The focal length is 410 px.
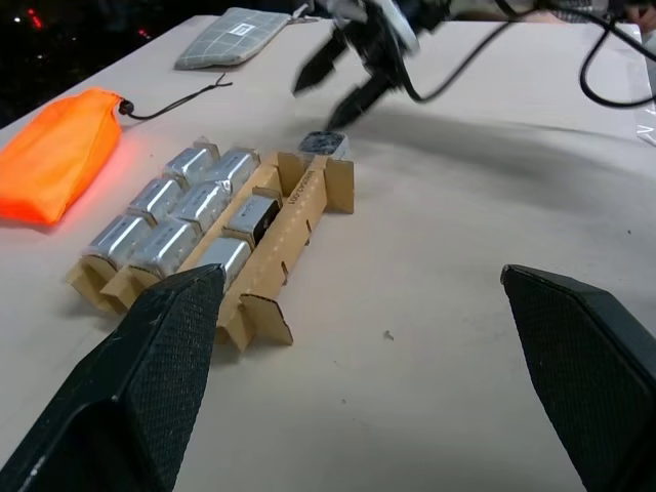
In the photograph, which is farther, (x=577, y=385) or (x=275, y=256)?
(x=275, y=256)

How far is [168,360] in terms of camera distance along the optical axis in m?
0.07

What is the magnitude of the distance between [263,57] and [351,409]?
0.56 m

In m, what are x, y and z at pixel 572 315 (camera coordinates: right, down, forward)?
(0.045, 0.011, 0.074)

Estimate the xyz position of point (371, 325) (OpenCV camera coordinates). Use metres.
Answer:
(0.028, 0.047, 0.265)

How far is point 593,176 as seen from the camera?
0.34 meters

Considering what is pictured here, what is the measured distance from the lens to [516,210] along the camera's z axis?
31.9 cm

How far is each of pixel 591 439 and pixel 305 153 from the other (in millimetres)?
303

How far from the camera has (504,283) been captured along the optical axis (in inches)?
4.21

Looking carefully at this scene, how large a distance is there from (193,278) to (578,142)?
0.40 m

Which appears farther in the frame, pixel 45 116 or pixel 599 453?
pixel 45 116

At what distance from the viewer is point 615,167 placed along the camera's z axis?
0.34 meters

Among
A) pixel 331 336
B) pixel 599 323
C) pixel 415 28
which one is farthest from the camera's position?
pixel 415 28

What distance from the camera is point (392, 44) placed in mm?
299

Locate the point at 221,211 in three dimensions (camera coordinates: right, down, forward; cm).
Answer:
(-8.0, -3.1, 30.3)

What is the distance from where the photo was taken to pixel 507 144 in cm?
38.2

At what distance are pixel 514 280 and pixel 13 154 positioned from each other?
1.520ft

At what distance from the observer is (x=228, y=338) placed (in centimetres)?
27.0

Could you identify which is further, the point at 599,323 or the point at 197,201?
the point at 197,201

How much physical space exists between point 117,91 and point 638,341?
68.2 cm

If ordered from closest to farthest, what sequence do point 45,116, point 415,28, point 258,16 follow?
point 415,28 → point 45,116 → point 258,16

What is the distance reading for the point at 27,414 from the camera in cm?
25.2
